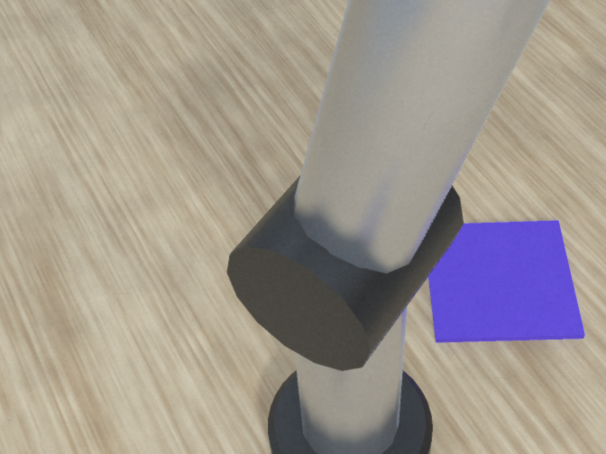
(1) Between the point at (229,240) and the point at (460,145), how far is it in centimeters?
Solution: 36
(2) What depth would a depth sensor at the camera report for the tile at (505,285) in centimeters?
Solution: 59
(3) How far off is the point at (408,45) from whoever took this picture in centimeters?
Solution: 24
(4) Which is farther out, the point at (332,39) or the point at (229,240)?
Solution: point at (332,39)
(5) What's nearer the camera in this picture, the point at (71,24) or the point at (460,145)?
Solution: point at (460,145)
